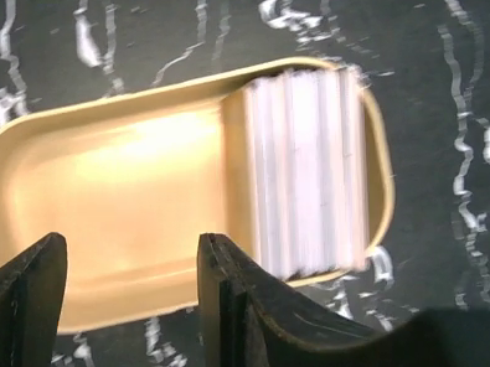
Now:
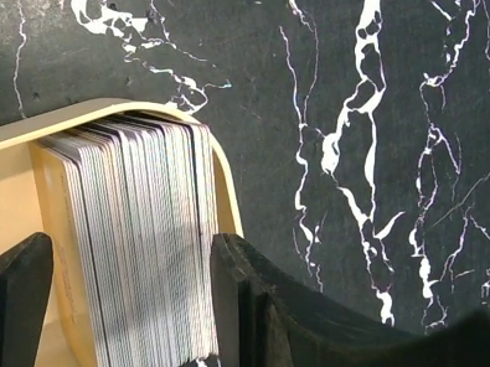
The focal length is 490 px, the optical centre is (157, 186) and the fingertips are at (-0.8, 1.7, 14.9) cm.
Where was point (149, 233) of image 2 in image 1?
[305, 143]
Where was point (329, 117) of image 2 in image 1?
out of view
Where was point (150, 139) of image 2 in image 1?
[310, 75]
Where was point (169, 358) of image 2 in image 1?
[314, 262]
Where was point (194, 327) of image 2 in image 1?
[338, 237]
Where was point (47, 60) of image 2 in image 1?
[241, 45]
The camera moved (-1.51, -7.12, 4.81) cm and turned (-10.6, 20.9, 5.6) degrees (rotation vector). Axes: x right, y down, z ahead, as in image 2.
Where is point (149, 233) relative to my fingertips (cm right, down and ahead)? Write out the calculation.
Same point in image 1: (305, 143)
Lens distortion: small
With the camera's turn undone = (305, 143) rotated by (10.6, -20.9, -5.6) degrees = (114, 46)
Parallax in y = 46 - 233 = -187 px
Pixels from centre = 46 - 186 = -140 px
Depth = (focal length * move down - pixels from centre * move ahead) / parallax = (490 * (-7.12) - (-140) * 4.81) / (-187) = (-3488.8 - (-673.4)) / (-187) = -2815.4 / (-187) = 15.1 cm
Right of the camera = (x - centre x) * depth / focal length = (149 - 157) * 15.1 / 490 = -0.2 cm
Down from the camera = (y - centre y) * depth / focal length = (233 - 186) * 15.1 / 490 = 1.4 cm
Offset = (right, down, depth) - fingertips = (-0.2, 1.4, 15.1) - (-0.8, 1.7, 14.9) = (0.6, -0.3, 0.2) cm
If I closed now, would that point be between the fingertips? yes
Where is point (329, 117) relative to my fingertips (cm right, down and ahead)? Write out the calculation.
Same point in image 1: out of view, so can't triangulate
Estimated depth ≈ 24.4 cm
Right of the camera = (x - centre x) * depth / focal length = (329 - 157) * 24.4 / 490 = 8.6 cm
Down from the camera = (y - centre y) * depth / focal length = (117 - 186) * 24.4 / 490 = -3.4 cm
Offset = (right, down, depth) - fingertips = (8.6, -3.4, 24.4) - (-0.8, 1.7, 14.9) = (9.4, -5.1, 9.5) cm
If I closed now, would that point be between the fingertips? no
